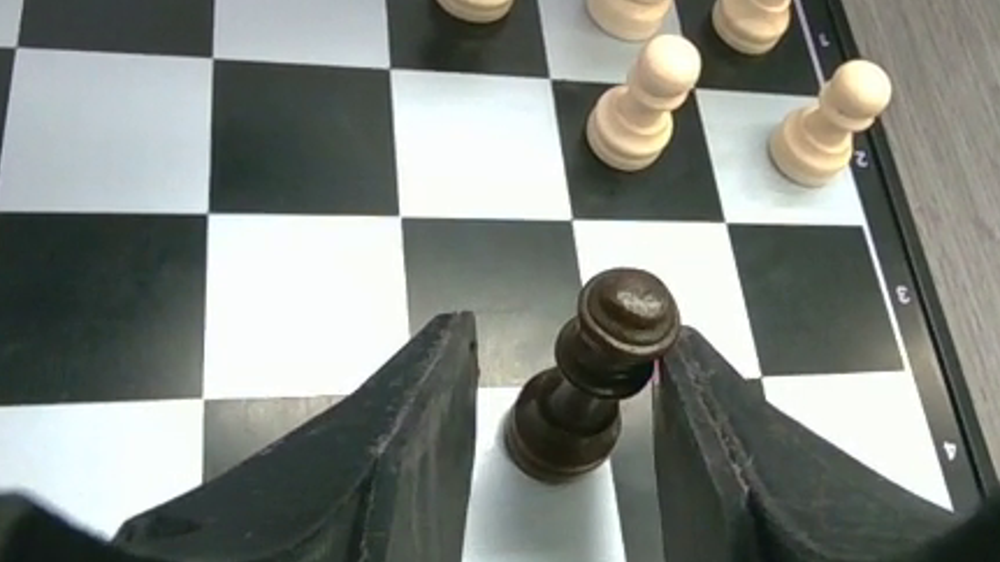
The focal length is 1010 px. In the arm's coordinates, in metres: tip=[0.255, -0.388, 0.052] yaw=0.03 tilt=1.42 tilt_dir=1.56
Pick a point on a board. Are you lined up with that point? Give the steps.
Board: pixel (263, 166)
Spot straight below the gripper: (558, 340)
Gap right in the image ≈ -0.048 m
Gap up in the image ≈ 0.035 m
Image right, in the arm's axes = (cos(yaw), sin(yaw)) = (cos(0.03), sin(0.03)) = (1.000, 0.030)
Image up, in the arm's axes = (-sin(yaw), cos(yaw)) = (-0.030, 1.000)
Move = gap right × image right + gap up × image up = -0.048 × (1.000, 0.030) + 0.035 × (-0.030, 1.000) = (-0.049, 0.034) m
Target = tip + move = (0.255, -0.388) + (-0.049, 0.034) = (0.206, -0.354) m
Length of the move = √((-0.049)² + 0.034²) = 0.060 m
Lined up (within 0.02 m)? 0.060 ≥ 0.02, so no
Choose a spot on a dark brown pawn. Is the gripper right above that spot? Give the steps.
Dark brown pawn: pixel (562, 423)
Spot straight below the gripper: (558, 340)
Gap right in the image ≈ 0.003 m
Gap up in the image ≈ -0.010 m
Image right, in the arm's axes = (cos(yaw), sin(yaw)) = (cos(0.03), sin(0.03)) = (1.000, 0.030)
Image up, in the arm's axes = (-sin(yaw), cos(yaw)) = (-0.030, 1.000)
Move = gap right × image right + gap up × image up = 0.003 × (1.000, 0.030) + (-0.010) × (-0.030, 1.000) = (0.003, -0.010) m
Target = tip + move = (0.255, -0.388) + (0.003, -0.010) = (0.258, -0.398) m
Length of the move = √(0.003² + (-0.010)²) = 0.010 m
Lined up (within 0.02 m)? 0.010 < 0.02, so yes
